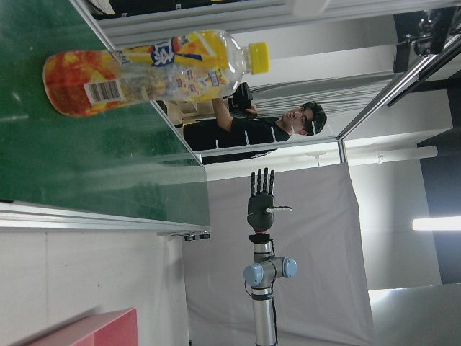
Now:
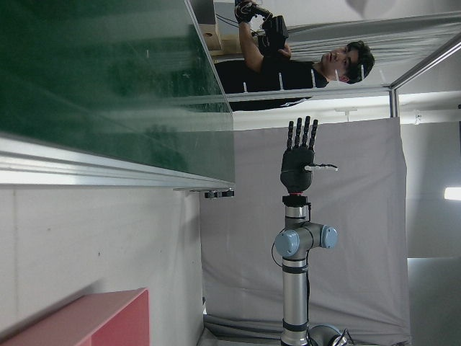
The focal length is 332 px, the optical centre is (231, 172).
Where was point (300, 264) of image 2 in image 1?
[266, 292]
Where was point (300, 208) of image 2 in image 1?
[265, 244]
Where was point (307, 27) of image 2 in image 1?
[273, 86]
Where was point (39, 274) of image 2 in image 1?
[60, 296]
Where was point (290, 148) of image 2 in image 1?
[254, 195]
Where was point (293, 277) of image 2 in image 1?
[261, 304]
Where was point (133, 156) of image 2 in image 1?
[125, 212]
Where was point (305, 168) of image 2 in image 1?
[267, 210]
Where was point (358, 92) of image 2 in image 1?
[312, 143]
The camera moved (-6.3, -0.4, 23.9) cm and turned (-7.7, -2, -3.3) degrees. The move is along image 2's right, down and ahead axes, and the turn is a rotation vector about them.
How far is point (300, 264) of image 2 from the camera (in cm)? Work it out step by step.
Match in image 1: (266, 292)
Lens distortion: small
Without the rotation = (266, 292) rotated by (7.7, 2, 3.3) degrees = (271, 246)
Shift in x = 271 - 300 = -29 px
Pixels from centre = 271 - 231 = 40 px
Depth = (focal length * move right - pixels from centre * move ahead) / shift = (332 * (-6.3) - 40 * 23.9) / (-29) = (-2091.6 - 956) / (-29) = -3047.6 / (-29) = 105.1 cm
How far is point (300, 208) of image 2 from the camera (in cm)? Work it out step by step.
Match in image 1: (265, 244)
Lens distortion: small
Without the rotation = (265, 244) rotated by (7.7, 2, 3.3) degrees = (273, 201)
Shift in x = 273 - 300 = -27 px
Pixels from centre = 273 - 231 = 42 px
Depth = (focal length * move right - pixels from centre * move ahead) / shift = (332 * (-6.3) - 42 * 23.9) / (-27) = (-2091.6 - 1003.8) / (-27) = -3095.4 / (-27) = 114.6 cm
